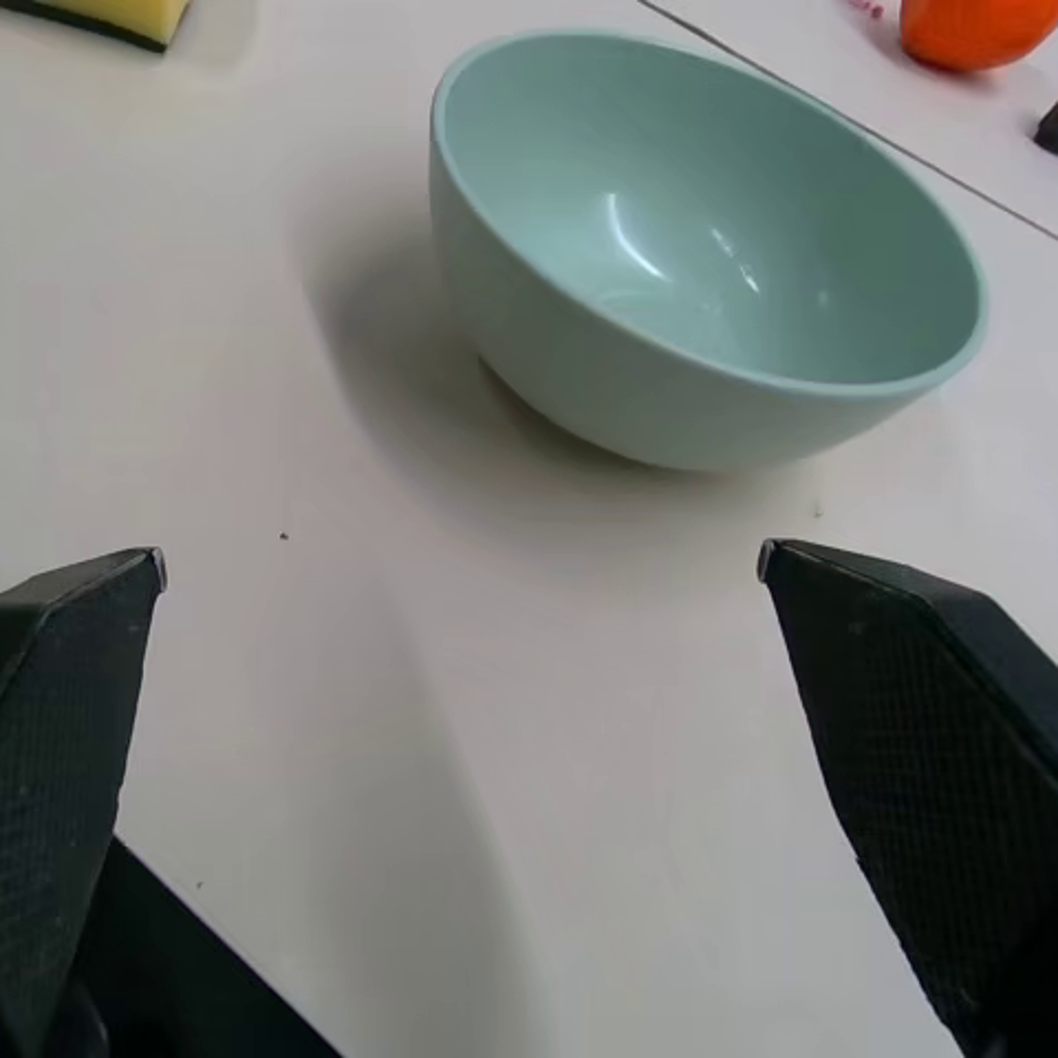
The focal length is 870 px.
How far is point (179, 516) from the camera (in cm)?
18.9
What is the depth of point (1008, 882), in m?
0.06
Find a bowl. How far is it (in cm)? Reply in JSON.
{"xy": [702, 241], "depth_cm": 25.7}
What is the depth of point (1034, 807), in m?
0.06
